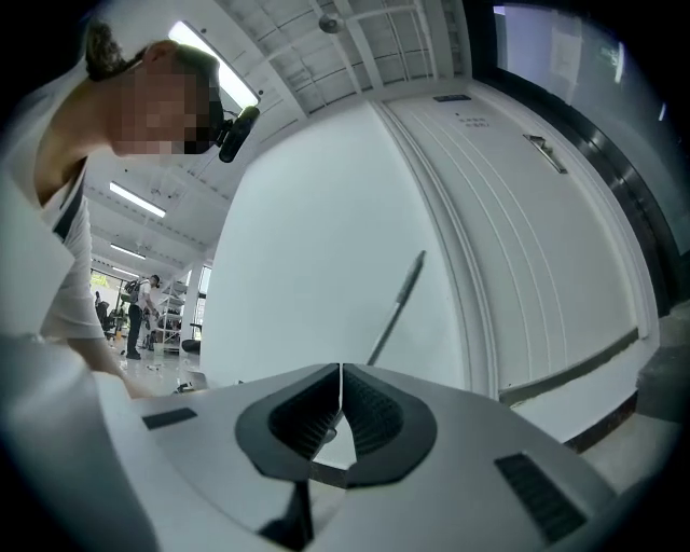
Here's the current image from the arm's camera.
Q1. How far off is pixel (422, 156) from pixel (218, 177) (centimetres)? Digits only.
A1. 318.2

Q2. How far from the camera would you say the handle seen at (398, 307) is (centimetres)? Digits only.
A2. 45.0

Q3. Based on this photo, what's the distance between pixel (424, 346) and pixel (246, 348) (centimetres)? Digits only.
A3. 71.4

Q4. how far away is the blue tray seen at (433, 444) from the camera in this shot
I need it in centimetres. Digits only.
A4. Not in view.

